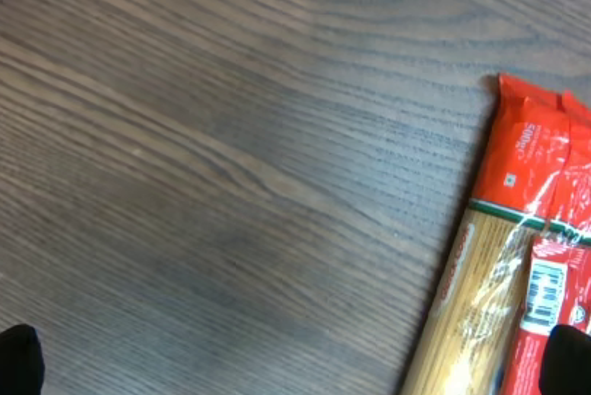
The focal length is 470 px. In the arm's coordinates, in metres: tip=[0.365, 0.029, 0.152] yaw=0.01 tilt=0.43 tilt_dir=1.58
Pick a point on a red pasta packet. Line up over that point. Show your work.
Red pasta packet: pixel (581, 174)
Where the gripper would land: (283, 241)
Error right in the picture ≈ 0.136 m
Error up in the picture ≈ 0.037 m
Picture right, in the arm's axes = (cos(yaw), sin(yaw)) = (cos(0.01), sin(0.01)) = (1.000, 0.010)
Picture up, in the arm's axes = (-sin(yaw), cos(yaw)) = (-0.010, 1.000)
Move = error right · picture right + error up · picture up = 0.136 · (1.000, 0.010) + 0.037 · (-0.010, 1.000) = (0.136, 0.038) m
Goal = tip + move = (0.365, 0.029) + (0.136, 0.038) = (0.501, 0.067) m
Length of the move = √(0.136² + 0.038²) = 0.141 m
Lined up before moving (within 0.02 m)? 0.141 ≥ 0.02, so no
